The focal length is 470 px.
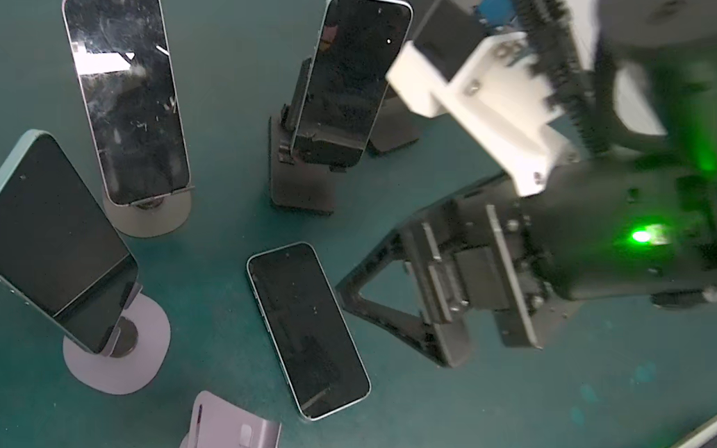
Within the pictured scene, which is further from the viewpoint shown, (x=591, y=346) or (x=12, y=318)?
(x=591, y=346)

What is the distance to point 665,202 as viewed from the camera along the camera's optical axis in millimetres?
190

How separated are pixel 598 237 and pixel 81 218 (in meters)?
0.252

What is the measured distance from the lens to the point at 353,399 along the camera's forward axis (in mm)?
410

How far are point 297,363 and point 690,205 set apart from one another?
0.295 meters

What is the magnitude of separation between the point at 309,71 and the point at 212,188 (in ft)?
0.464

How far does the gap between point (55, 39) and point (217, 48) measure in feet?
0.586

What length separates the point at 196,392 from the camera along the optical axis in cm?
36.0

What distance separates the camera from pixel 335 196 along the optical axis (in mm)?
500

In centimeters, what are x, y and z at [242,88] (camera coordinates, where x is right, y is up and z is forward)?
(-13.5, 14.4, 52.5)

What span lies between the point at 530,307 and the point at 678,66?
0.341 feet

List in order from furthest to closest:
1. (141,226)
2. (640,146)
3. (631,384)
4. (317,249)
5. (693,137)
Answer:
(631,384), (317,249), (141,226), (640,146), (693,137)

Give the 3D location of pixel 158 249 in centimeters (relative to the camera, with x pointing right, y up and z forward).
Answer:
(-18.5, -2.1, 40.1)

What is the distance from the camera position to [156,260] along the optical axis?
0.396 metres

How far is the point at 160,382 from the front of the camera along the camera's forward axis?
0.351 m

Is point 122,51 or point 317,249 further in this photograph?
point 317,249

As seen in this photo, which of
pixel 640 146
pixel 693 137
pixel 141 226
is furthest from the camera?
pixel 141 226

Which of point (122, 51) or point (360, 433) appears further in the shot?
point (360, 433)

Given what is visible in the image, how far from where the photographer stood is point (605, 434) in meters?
0.506

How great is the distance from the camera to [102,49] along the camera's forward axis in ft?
1.028

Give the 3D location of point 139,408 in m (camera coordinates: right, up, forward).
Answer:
(-0.173, -0.137, 0.335)

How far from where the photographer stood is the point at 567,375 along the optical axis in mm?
520

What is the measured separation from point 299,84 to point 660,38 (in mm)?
319
